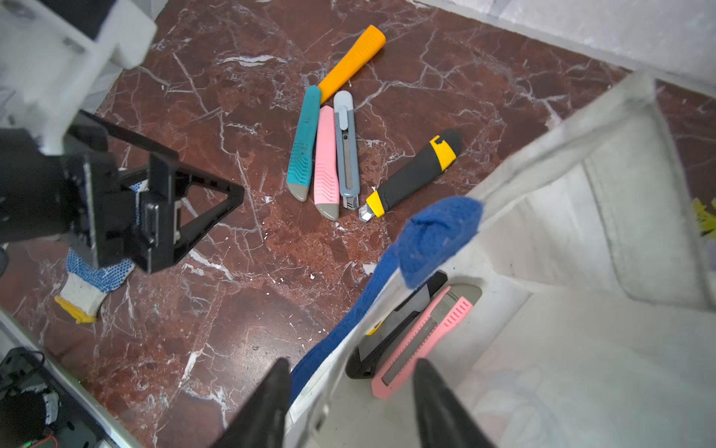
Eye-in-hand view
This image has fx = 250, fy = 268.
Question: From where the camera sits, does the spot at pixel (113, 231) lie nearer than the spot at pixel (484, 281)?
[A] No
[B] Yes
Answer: [B]

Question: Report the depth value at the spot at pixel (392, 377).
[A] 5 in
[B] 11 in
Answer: [B]

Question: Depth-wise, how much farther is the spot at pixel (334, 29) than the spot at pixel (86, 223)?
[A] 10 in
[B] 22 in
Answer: [A]

